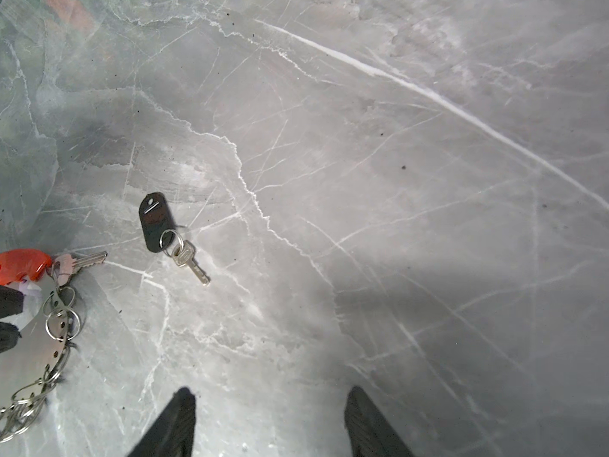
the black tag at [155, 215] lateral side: left
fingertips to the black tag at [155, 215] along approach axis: 13.0 cm
